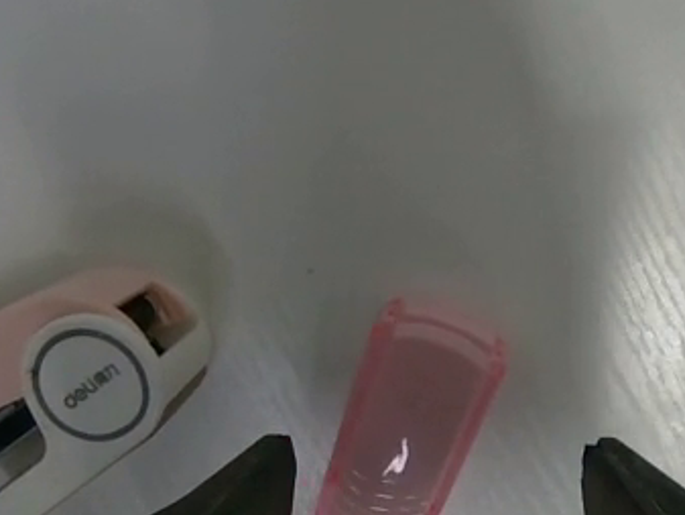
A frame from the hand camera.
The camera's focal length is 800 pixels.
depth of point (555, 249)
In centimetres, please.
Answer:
About 15.3 cm from the camera.
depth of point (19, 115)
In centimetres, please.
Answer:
About 16.4 cm from the camera.
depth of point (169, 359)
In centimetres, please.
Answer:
About 15.5 cm from the camera.
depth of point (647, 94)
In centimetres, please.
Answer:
About 14.4 cm from the camera.
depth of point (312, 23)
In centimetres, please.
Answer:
About 15.1 cm from the camera.
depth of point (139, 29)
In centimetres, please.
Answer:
About 15.7 cm from the camera.
